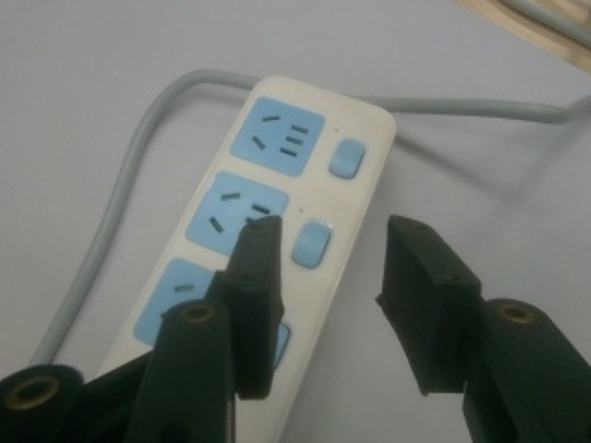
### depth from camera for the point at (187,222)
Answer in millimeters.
Looks like 168 mm.

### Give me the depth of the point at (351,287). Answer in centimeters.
Around 18.5 cm.

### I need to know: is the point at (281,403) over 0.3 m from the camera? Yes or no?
No.

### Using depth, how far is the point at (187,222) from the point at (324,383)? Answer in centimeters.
9.0 cm or so.

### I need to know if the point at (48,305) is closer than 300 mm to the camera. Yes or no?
Yes.

